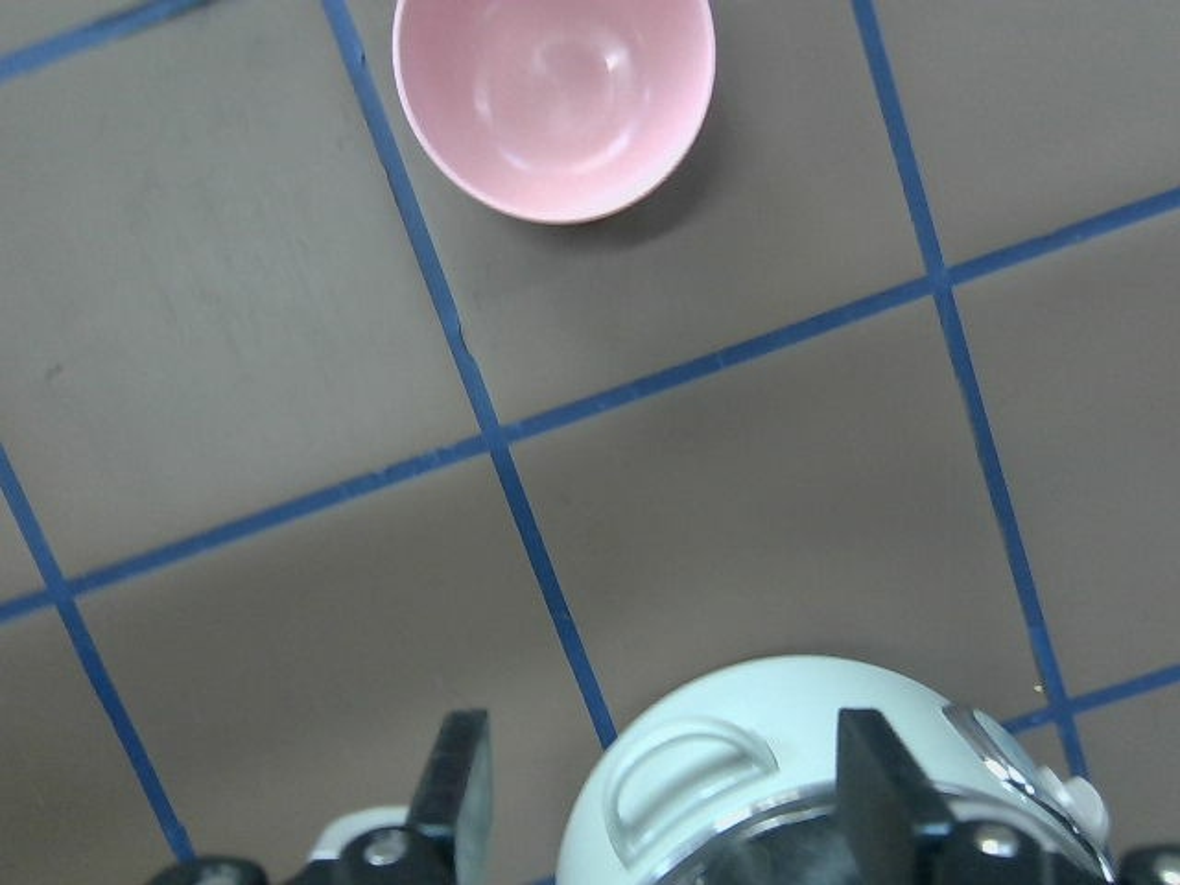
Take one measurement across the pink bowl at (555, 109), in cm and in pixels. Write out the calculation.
Real span ≈ 12.7 cm
Edge pixels: (406, 111), (705, 111)
Span in pixels = 705 − 406 = 299 px
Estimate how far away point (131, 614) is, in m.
0.442
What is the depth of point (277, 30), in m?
0.404
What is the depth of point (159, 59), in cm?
40.4
